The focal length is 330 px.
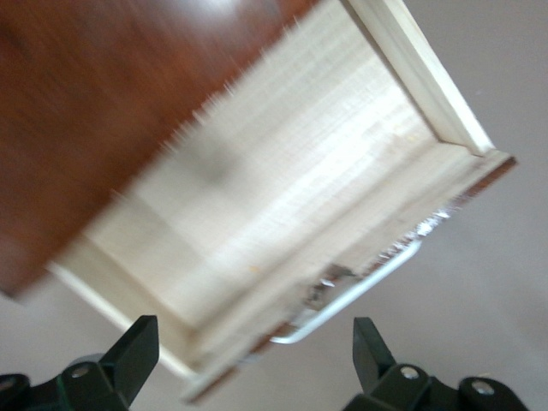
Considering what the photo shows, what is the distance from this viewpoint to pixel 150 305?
33.2cm

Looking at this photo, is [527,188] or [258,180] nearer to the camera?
[258,180]

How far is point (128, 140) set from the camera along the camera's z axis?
19.8 cm

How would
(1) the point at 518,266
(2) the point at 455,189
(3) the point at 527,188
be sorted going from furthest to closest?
1. (1) the point at 518,266
2. (3) the point at 527,188
3. (2) the point at 455,189

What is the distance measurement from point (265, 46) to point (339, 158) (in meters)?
0.150

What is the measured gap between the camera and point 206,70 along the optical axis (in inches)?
7.44

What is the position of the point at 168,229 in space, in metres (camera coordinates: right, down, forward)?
(-0.106, 0.019, 0.325)

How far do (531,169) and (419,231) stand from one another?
28.3 cm

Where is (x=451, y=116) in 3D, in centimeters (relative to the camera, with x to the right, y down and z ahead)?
(13.8, -7.3, 26.1)

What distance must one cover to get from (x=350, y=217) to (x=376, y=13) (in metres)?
0.170

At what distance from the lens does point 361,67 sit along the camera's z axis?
29.3cm

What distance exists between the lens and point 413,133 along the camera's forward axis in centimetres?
30.8

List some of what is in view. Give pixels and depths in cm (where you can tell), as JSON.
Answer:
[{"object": "handle", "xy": [360, 290]}, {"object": "drawer", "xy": [282, 197], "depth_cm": 32.1}]

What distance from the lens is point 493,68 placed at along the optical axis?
387 millimetres

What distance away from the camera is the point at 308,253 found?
32.1 cm

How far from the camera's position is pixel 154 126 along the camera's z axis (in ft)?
0.643

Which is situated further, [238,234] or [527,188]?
[527,188]

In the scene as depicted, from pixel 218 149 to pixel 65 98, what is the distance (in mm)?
136
